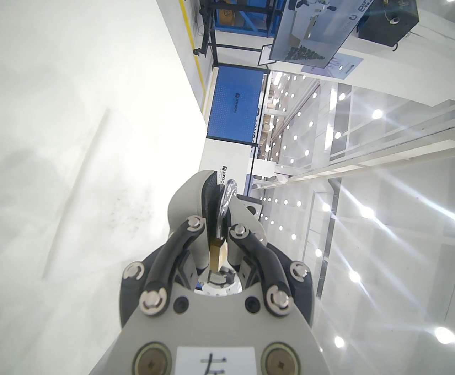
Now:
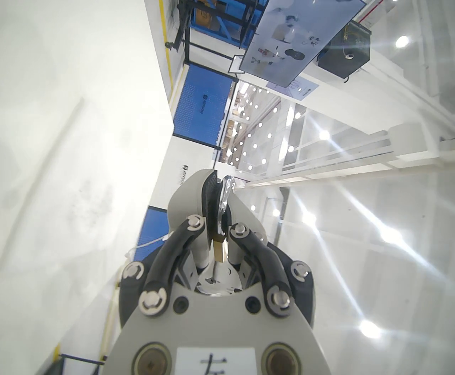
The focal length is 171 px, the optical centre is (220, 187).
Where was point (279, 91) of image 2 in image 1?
[316, 73]
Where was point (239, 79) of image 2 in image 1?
[270, 70]
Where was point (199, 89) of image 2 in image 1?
[230, 88]
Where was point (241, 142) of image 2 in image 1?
[280, 136]
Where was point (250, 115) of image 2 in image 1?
[287, 106]
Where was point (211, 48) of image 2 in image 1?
[238, 45]
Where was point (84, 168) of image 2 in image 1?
[119, 177]
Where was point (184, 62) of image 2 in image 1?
[213, 65]
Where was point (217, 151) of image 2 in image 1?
[255, 148]
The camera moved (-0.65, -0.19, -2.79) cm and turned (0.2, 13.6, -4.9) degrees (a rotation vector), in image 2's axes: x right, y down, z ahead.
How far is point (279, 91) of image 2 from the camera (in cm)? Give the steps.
In image 1: (316, 73)
Lens distortion: too large to triangulate
Depth ≈ 351.4 cm
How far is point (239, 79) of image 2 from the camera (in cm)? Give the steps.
In image 1: (270, 70)
Lens distortion: small
Corrected for the turn = (270, 70) rotated by (-0.2, -13.6, 4.9) degrees = (237, 79)
Shift in x = 237 - 239 = -2 px, too small to triangulate
Depth ≈ 344.5 cm
